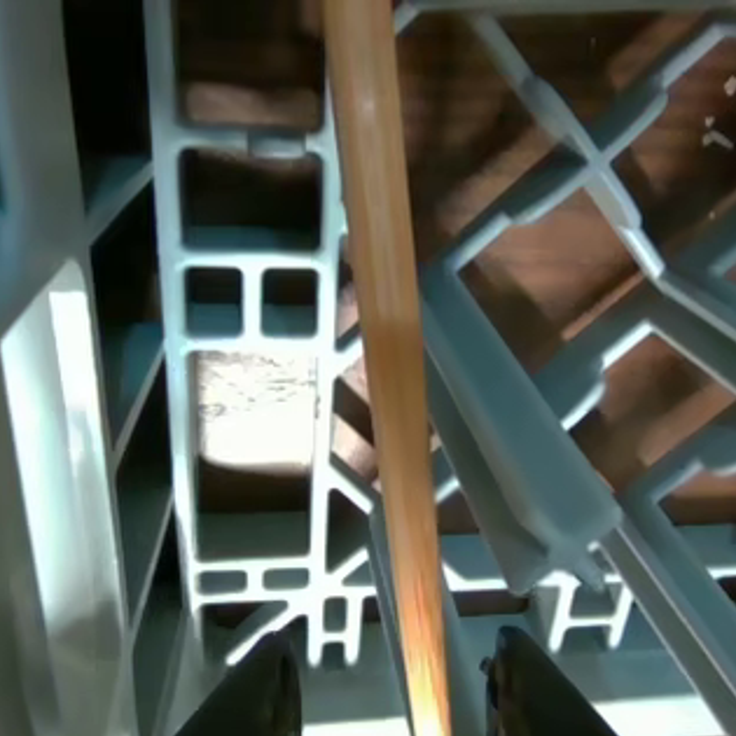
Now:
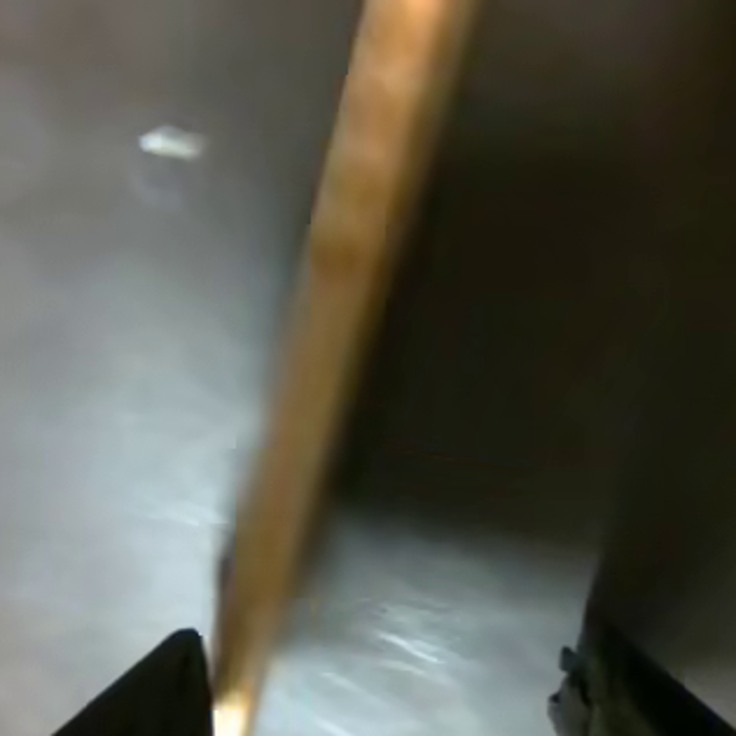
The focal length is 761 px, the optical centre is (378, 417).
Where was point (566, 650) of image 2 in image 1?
on the gripper
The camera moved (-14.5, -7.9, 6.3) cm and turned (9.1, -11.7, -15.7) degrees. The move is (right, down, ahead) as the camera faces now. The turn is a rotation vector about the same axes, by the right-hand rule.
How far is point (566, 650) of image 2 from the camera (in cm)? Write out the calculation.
Match in image 1: it moves with the camera, so can't triangulate
Depth ≈ 9.7 cm
